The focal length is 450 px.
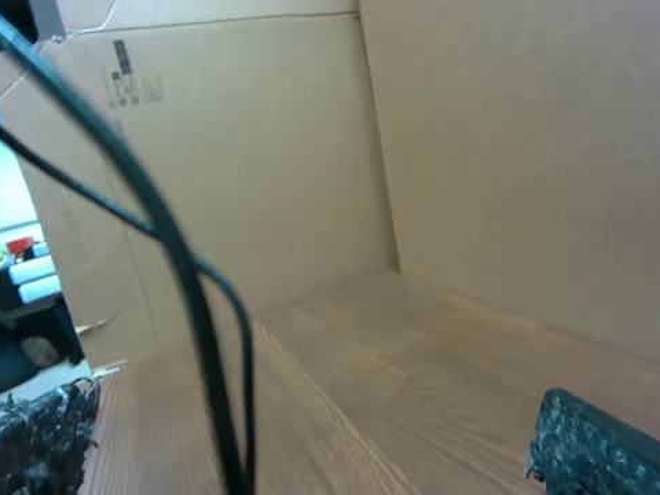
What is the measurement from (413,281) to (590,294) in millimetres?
478

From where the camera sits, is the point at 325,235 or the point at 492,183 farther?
the point at 325,235

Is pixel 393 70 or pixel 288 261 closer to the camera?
pixel 393 70

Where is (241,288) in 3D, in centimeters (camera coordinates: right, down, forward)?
(-21.8, 10.0, 109.6)

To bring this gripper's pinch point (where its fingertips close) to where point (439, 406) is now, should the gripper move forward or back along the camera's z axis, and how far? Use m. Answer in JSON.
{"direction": "forward", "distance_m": 0.517}

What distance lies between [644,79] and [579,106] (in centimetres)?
8.4

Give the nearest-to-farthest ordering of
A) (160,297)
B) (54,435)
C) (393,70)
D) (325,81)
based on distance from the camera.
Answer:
(54,435) → (393,70) → (160,297) → (325,81)

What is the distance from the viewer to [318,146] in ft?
3.705

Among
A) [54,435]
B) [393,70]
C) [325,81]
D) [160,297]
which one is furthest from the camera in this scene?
[325,81]

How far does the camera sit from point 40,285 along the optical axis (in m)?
2.000

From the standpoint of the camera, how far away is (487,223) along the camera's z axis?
0.802 metres

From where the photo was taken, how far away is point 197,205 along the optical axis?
3.378ft

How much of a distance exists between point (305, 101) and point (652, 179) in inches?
30.46

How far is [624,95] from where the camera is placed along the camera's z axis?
538 millimetres

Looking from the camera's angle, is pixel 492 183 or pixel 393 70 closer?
pixel 492 183

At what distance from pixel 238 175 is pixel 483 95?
578 millimetres

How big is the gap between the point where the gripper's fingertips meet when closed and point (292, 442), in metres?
0.560

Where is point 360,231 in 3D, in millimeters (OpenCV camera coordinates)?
(83, -43, 1205)

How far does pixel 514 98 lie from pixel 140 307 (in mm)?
856

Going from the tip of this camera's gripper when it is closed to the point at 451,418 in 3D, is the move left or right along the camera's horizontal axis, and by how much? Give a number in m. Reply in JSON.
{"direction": "right", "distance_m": 0.161}

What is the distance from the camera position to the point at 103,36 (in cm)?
93.9

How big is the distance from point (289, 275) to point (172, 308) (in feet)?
0.966

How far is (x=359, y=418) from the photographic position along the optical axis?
62.4 cm

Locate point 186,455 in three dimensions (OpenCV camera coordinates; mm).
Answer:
(-203, 294, 624)

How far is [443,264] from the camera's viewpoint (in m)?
0.950

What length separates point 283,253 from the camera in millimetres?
1132

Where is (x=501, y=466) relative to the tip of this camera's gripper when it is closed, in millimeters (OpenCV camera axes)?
(189, 206, 395)
